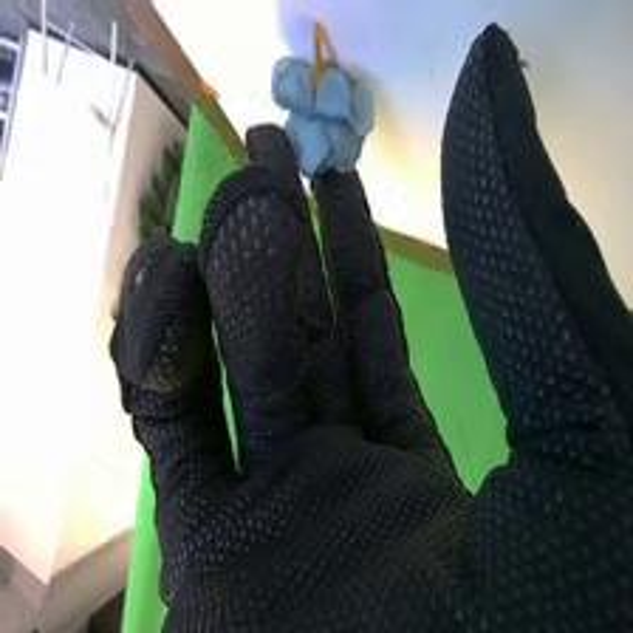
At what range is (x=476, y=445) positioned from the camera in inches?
24.74

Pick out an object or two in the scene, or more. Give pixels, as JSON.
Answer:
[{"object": "blue flower", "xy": [320, 117]}]
